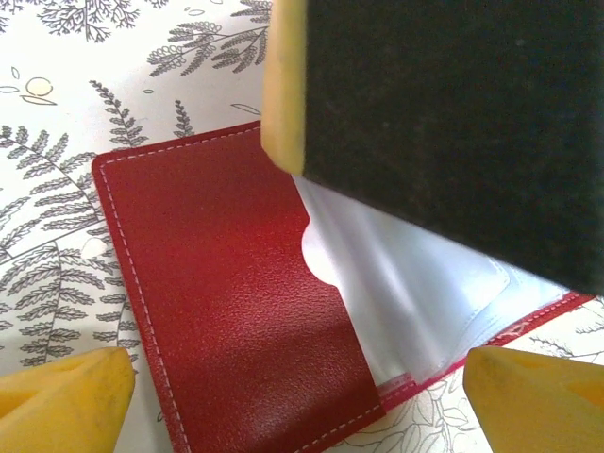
1. The distance from the gripper fingertips to the card holder at (x=236, y=283) is what, in m? Roughly is fine. Tell me briefly.
About 0.03 metres.
